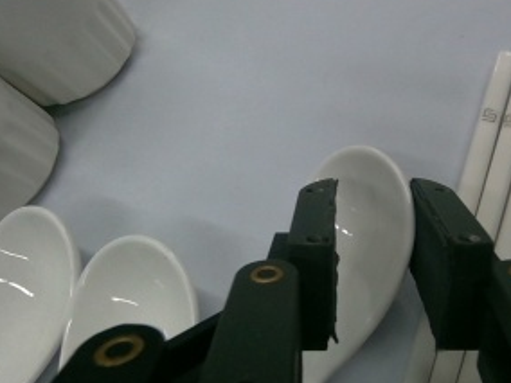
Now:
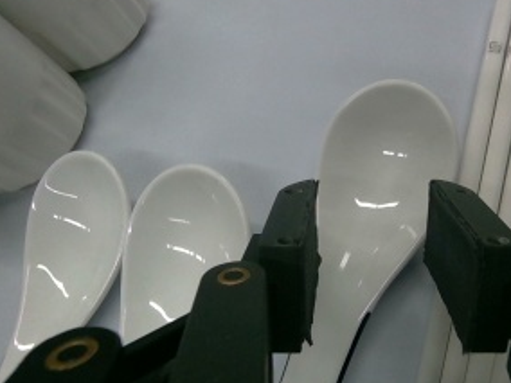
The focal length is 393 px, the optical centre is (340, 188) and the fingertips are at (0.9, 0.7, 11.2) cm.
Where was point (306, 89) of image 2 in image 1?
[286, 142]
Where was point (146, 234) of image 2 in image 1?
[90, 307]
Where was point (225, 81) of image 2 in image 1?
[203, 127]
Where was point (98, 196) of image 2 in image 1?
[47, 258]
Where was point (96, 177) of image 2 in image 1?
[47, 237]
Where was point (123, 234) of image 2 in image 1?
[68, 303]
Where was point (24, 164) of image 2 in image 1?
out of view
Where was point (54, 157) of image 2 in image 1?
[9, 210]
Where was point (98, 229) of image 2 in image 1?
[43, 295]
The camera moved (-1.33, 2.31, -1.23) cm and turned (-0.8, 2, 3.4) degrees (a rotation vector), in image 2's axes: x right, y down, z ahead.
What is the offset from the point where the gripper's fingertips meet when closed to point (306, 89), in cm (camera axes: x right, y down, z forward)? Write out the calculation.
Match in image 1: (286, 142)
Lens distortion: small
With the camera's turn undone = (286, 142) rotated by (0.8, -2, -3.4) degrees = (269, 140)
Disparity in y = 140 - 89 = 51 px
Pixels from centre = 140 - 188 = -48 px
Depth = (focal length · move down - pixels from centre · move ahead) / disparity = (393 · 2.31 - (-48) · (-1.23)) / 51 = (907.83 - 59.04) / 51 = 848.79 / 51 = 16.6 cm
Right of the camera = (x - centre x) · depth / focal length = (306 - 340) · 16.6 / 393 = -1.4 cm
Down from the camera = (y - centre y) · depth / focal length = (89 - 188) · 16.6 / 393 = -4.2 cm
From the fingertips = (right, down, depth) - fingertips = (-1.4, -4.2, 16.6) - (0.9, 0.7, 11.2) = (-2.3, -4.9, 5.4) cm
Would the fingertips close on that exact spot? no
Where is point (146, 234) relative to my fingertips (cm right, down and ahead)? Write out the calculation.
Match in image 1: (90, 307)
Lens distortion: small
With the camera's turn undone = (90, 307) rotated by (0.8, -2, -3.4) degrees = (79, 319)
Disparity in y = 319 - 234 = 85 px
Pixels from centre = 319 - 188 = 131 px
Depth = (focal length · move down - pixels from centre · move ahead) / disparity = (393 · 2.31 - 131 · (-1.23)) / 85 = (907.83 - (-161.13)) / 85 = 1068.96 / 85 = 12.6 cm
Right of the camera = (x - centre x) · depth / focal length = (146 - 340) · 12.6 / 393 = -6.2 cm
Down from the camera = (y - centre y) · depth / focal length = (234 - 188) · 12.6 / 393 = 1.5 cm
From the fingertips = (right, down, depth) - fingertips = (-6.2, 1.5, 12.6) - (0.9, 0.7, 11.2) = (-7.1, 0.8, 1.4) cm
Would the fingertips close on that exact spot? no
